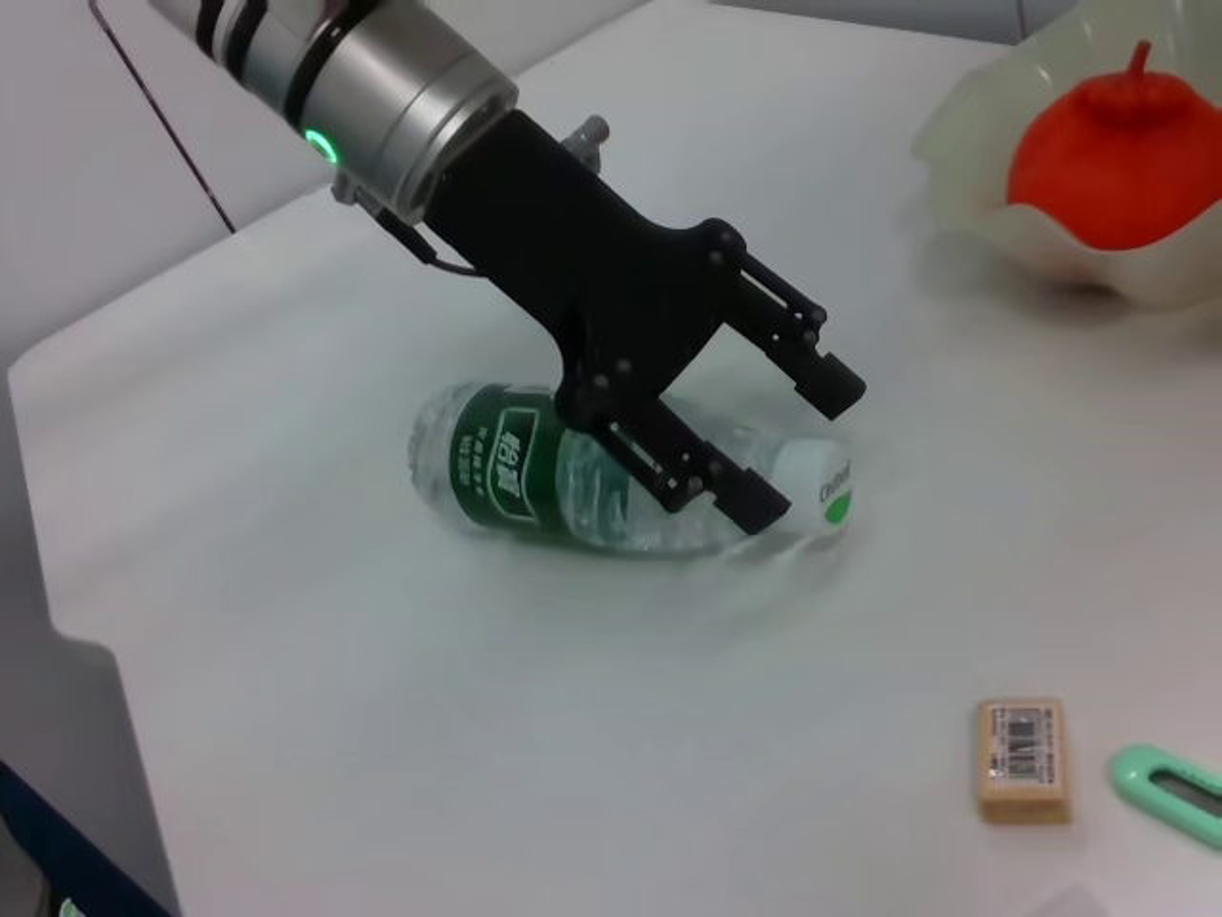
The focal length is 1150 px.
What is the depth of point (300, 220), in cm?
87.1
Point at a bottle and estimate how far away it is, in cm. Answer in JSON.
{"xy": [493, 459], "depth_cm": 41.7}
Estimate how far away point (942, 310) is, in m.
0.493
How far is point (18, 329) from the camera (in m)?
0.862
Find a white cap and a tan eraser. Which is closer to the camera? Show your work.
White cap: at (812, 472), depth ~ 37.8 cm
Tan eraser: at (1020, 734), depth ~ 30.9 cm
Comparison: 30.9 < 37.8
Closer to the camera: tan eraser
